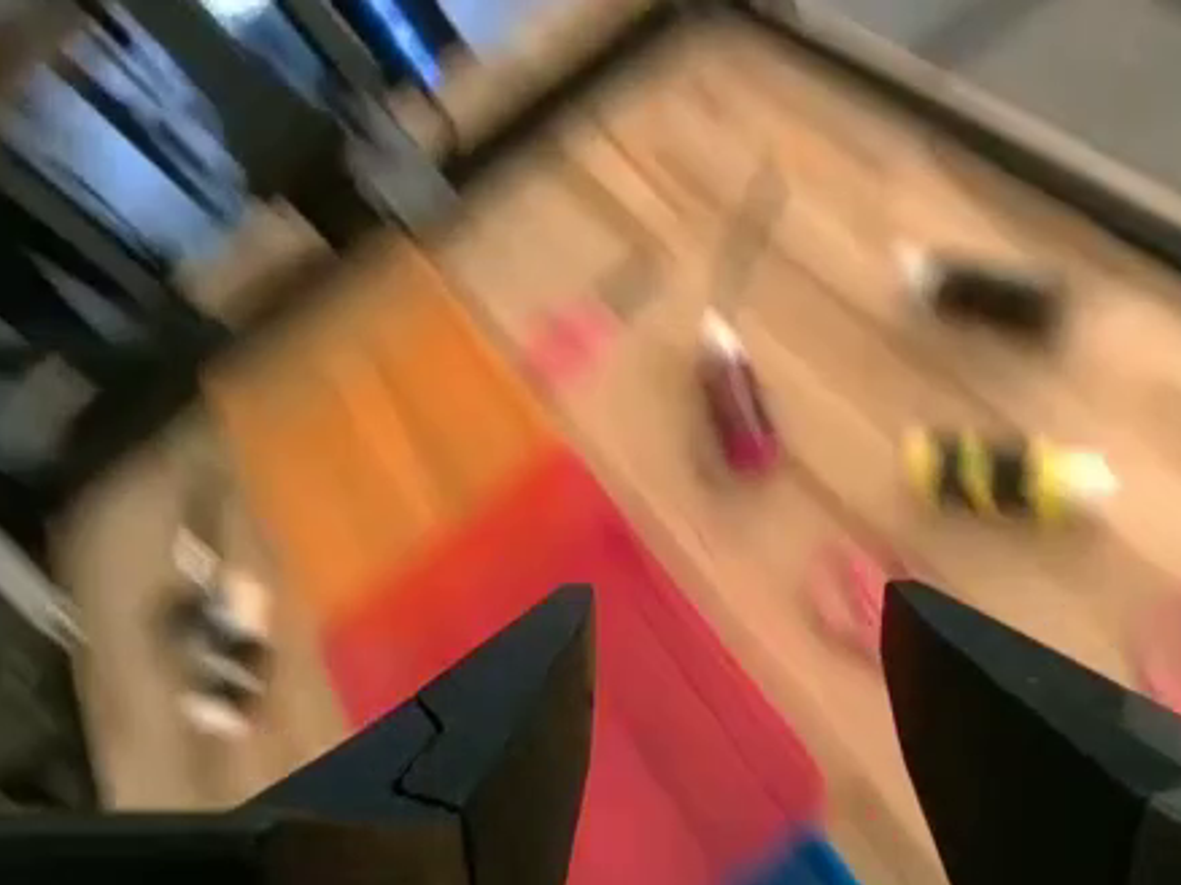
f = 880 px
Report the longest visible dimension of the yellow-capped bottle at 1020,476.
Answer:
Approximately 10.1cm.
